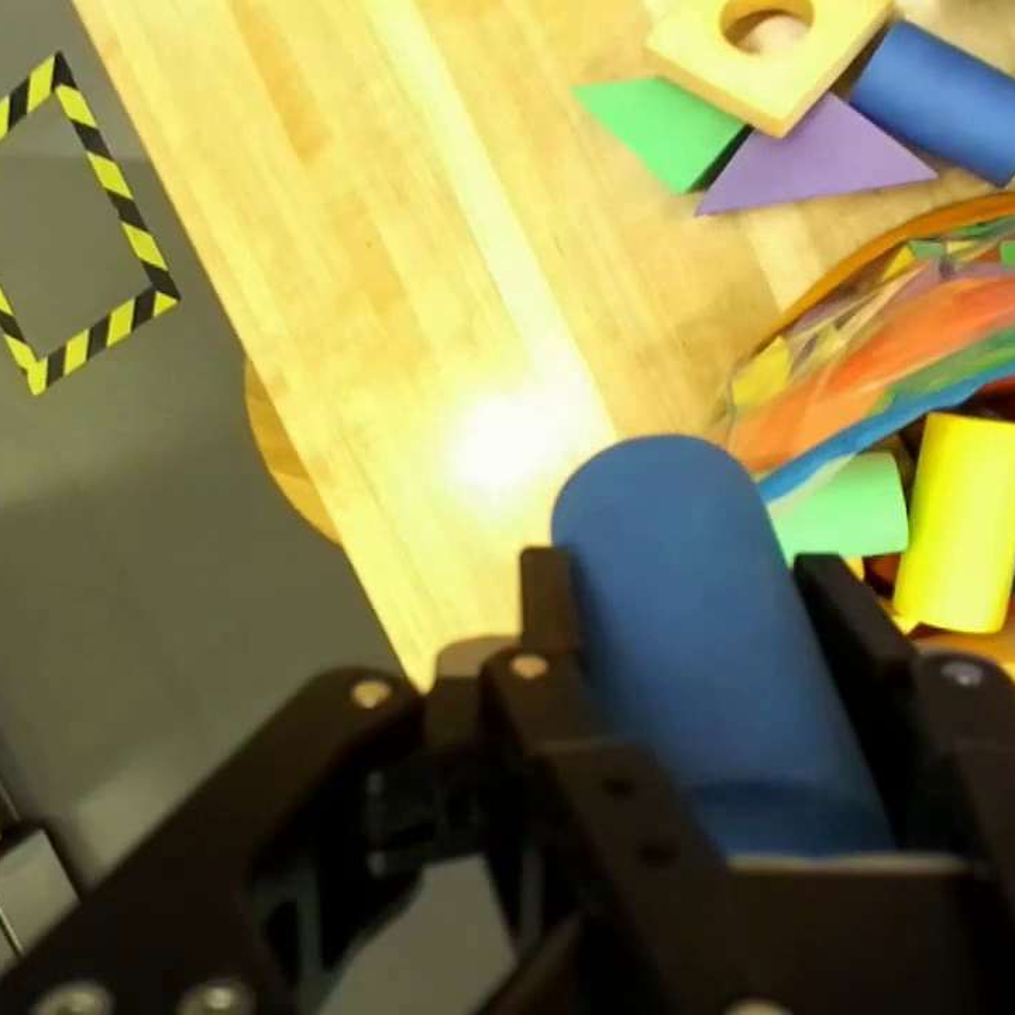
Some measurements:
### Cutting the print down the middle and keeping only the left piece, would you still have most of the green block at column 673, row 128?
No

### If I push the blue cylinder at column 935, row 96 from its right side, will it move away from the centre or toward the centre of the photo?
Toward the centre

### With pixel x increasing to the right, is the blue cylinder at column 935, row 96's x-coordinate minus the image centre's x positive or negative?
Positive

